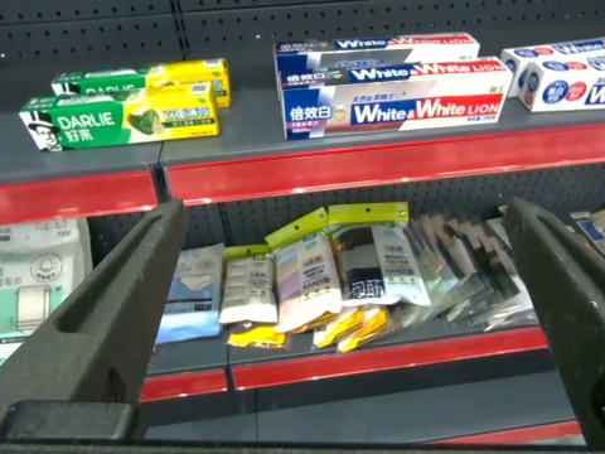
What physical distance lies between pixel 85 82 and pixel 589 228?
0.944m

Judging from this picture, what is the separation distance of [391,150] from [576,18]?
20.03 inches

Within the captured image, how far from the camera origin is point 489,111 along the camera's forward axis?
417 mm

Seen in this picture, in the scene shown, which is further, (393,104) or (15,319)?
(15,319)

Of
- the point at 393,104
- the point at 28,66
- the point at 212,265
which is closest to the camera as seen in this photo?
the point at 393,104

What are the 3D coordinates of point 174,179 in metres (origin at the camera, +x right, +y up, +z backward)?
(-0.122, 0.045, -0.401)

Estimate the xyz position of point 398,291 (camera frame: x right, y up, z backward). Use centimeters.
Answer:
(14.9, -10.1, -65.4)

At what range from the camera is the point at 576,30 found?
636 mm

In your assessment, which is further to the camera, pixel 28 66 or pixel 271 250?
pixel 271 250

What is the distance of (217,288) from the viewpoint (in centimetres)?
75.0

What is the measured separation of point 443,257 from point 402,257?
0.325 feet

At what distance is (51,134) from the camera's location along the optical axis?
0.415m

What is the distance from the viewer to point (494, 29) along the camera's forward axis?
2.066ft

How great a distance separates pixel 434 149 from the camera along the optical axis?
16.17 inches

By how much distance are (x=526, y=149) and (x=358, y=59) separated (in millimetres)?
197

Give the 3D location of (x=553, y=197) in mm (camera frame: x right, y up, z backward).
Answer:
(544, 64, -900)

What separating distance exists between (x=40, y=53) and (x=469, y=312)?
2.502ft

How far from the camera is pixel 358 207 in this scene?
0.808 meters

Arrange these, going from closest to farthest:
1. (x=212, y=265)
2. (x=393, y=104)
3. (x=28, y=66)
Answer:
1. (x=393, y=104)
2. (x=28, y=66)
3. (x=212, y=265)

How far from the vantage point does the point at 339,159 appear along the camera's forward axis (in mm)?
406

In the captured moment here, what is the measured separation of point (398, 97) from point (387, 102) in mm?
11

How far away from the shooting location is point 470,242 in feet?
2.626
